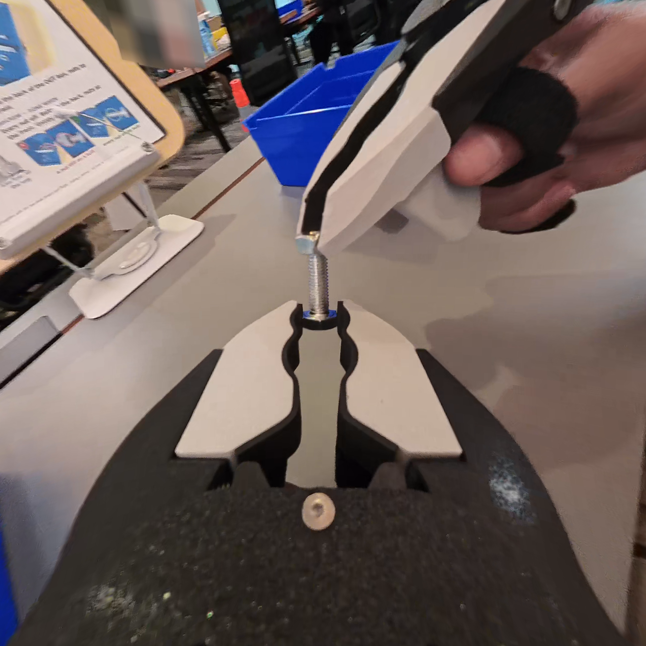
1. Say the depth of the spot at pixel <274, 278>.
32.2 cm
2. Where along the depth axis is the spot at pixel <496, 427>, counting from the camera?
6.8 cm
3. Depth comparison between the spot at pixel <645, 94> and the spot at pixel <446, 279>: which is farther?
the spot at pixel <446, 279>
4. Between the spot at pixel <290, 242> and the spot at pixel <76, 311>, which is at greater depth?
the spot at pixel <76, 311>
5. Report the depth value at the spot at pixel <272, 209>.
42.6 cm
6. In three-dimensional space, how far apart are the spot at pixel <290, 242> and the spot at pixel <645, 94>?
30.5 cm
